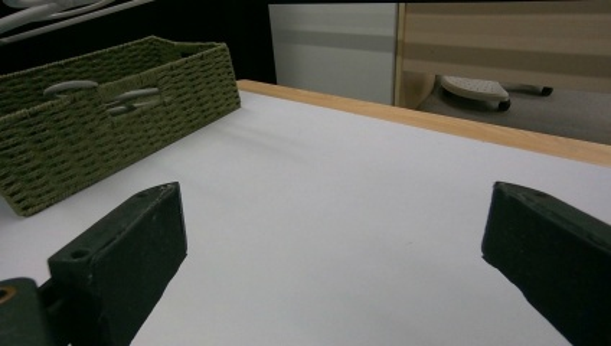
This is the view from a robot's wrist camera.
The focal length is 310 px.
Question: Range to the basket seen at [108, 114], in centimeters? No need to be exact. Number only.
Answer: 43

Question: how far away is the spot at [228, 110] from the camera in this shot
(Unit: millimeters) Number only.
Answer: 588

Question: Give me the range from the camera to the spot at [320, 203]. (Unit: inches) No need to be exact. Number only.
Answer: 14

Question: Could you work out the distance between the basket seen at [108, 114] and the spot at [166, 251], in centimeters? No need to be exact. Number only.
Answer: 43

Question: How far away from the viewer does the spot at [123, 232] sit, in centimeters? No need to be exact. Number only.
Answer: 6

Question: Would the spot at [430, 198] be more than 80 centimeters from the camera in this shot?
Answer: no

